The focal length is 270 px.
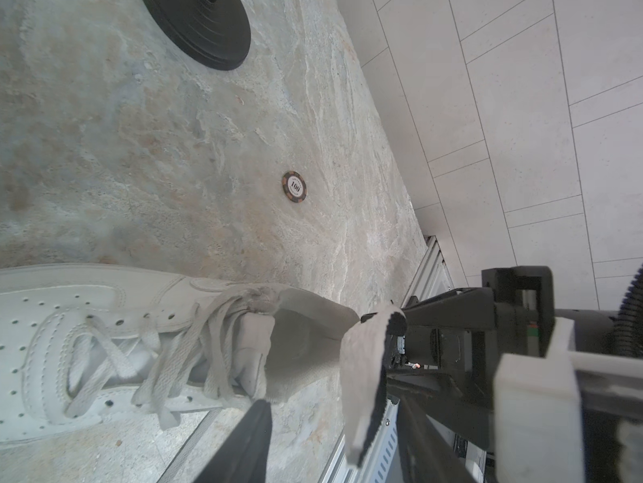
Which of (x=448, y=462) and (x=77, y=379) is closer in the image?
(x=448, y=462)

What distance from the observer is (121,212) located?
226 mm

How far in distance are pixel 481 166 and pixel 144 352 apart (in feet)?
2.100

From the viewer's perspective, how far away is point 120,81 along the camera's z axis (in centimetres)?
24.3

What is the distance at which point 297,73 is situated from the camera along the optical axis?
409 mm

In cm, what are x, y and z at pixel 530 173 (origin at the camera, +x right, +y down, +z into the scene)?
(42.0, -12.8, 52.7)

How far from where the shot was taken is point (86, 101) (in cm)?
22.4

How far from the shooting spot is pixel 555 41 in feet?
1.408

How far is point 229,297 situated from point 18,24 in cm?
23.2

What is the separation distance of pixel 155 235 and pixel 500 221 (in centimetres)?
66.1

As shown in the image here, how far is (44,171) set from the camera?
199 millimetres

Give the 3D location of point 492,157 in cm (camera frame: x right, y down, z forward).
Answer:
(35.5, -16.2, 54.9)

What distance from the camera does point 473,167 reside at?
0.576m

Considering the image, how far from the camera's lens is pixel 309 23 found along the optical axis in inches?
17.71

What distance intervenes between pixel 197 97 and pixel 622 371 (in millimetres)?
349

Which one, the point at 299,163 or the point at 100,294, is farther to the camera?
the point at 299,163

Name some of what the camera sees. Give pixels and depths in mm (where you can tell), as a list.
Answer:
- heel collar (316, 301)
- table (128, 124): 241 mm
- tongue (254, 347): 150 mm

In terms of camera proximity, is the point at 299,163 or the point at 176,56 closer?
the point at 176,56
